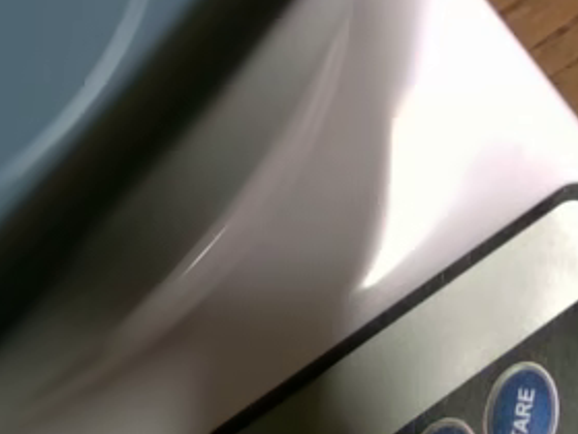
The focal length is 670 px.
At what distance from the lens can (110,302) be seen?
10.0cm

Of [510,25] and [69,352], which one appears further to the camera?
[510,25]

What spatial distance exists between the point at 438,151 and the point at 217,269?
0.04 m

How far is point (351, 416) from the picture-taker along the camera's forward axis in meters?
0.10

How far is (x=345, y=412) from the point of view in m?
0.10

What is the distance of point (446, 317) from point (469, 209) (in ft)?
0.05

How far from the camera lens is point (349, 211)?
0.10m

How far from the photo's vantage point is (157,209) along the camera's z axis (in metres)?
0.10

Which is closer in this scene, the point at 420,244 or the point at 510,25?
the point at 420,244

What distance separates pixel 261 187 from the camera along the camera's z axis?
10.1 centimetres

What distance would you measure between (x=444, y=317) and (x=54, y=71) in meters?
0.07

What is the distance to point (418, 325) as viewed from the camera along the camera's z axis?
9.6cm

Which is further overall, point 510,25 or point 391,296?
point 510,25

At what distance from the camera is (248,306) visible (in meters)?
0.10

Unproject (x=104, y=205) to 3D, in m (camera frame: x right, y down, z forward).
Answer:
(-0.028, -0.002, 0.105)

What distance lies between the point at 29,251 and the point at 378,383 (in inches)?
2.24

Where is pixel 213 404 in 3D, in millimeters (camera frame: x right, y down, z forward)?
(-11, 27, 96)

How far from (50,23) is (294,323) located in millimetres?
63

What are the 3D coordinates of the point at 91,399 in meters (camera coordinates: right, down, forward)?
(-0.028, 0.026, 0.097)

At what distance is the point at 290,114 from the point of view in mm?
103

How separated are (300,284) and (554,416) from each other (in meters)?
0.04
